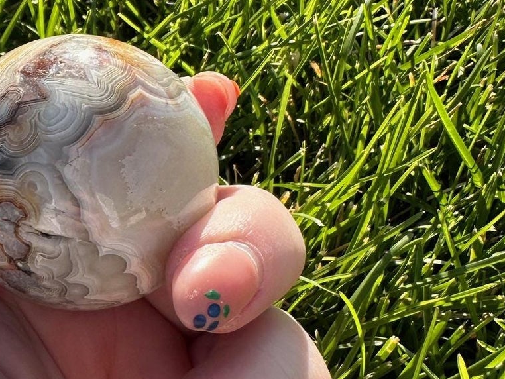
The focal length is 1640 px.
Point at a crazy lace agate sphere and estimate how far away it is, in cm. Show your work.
Pixel: (77, 170)
Endpoints: (0, 282), (154, 57)
Size in the image = √((154 − 0)² + (282 − 57)²) = 273 px
True size ≈ 4.3 cm
Distance from the camera = focal length × true size / size in the image = 1640 × 4.3 / 273 = 25.8 cm
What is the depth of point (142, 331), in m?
0.290
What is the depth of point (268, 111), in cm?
33.7
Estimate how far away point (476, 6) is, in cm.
35.5
